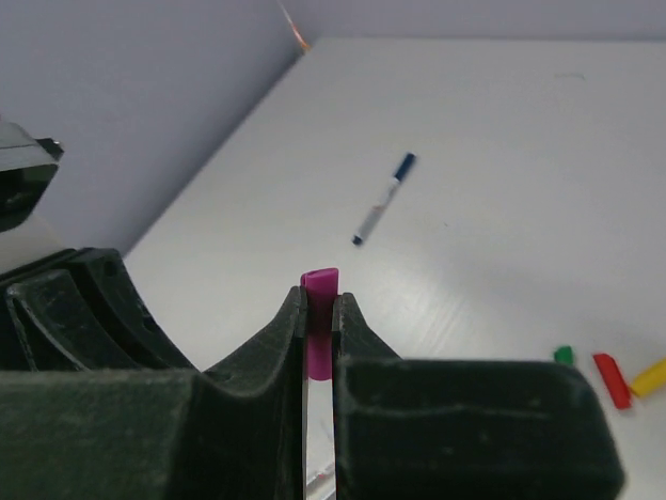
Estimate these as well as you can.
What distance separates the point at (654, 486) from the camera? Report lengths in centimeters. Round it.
~27 cm
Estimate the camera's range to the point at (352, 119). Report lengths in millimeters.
~640 mm
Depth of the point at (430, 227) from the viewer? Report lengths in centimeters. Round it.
~47 cm
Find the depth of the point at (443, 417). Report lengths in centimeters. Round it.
~4 cm
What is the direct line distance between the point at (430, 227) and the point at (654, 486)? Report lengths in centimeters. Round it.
~29 cm
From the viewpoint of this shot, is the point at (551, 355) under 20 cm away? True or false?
false
